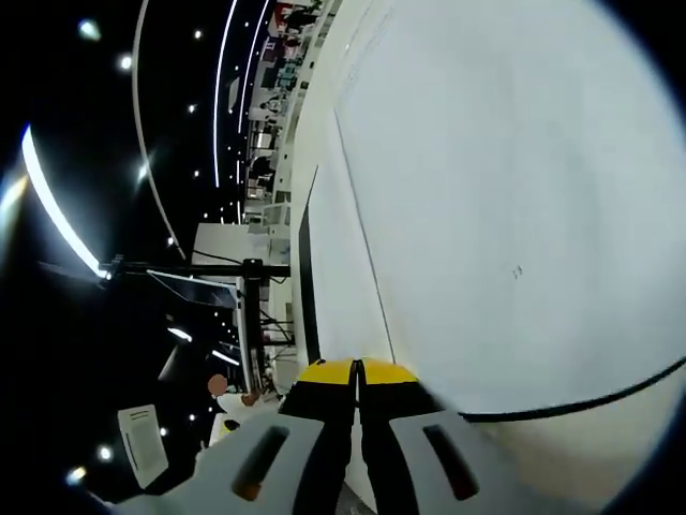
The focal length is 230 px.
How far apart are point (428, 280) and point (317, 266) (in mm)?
211

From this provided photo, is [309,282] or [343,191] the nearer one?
[343,191]

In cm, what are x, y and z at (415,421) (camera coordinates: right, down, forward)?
(1.9, 4.9, 5.5)

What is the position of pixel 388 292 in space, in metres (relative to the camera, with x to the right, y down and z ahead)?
(0.018, 0.015, 0.109)

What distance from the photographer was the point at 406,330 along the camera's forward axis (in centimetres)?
9.2

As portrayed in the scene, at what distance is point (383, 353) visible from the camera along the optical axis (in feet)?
0.365

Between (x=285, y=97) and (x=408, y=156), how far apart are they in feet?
20.056

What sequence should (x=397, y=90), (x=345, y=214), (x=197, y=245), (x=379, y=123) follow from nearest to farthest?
(x=397, y=90)
(x=379, y=123)
(x=345, y=214)
(x=197, y=245)

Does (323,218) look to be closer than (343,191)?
No

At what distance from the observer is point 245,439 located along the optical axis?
4.3 cm

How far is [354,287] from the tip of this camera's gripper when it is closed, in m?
0.053

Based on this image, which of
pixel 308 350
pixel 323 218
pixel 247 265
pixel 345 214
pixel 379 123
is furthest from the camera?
pixel 247 265

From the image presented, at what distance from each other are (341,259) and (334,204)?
0.060m

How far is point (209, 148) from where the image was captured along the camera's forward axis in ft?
12.902

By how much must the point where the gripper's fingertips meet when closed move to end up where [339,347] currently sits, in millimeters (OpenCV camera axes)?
(-15, 11, 60)

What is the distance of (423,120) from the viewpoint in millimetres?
82

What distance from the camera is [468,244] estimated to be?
0.063m

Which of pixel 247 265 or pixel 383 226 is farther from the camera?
pixel 247 265

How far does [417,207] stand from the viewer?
89mm

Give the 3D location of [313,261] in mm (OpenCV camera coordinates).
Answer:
(-53, -2, 311)

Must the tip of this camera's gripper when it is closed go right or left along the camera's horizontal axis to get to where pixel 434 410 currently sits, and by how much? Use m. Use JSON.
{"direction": "right", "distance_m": 0.027}

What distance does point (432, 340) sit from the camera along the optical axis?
0.249 feet

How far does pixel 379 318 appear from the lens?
116 mm

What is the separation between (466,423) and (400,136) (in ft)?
0.407

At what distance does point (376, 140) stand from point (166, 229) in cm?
420.2

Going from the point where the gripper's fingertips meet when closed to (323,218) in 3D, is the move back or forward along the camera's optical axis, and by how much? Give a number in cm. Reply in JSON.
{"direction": "forward", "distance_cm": 13.6}

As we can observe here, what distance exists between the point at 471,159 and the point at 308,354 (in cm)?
35.5
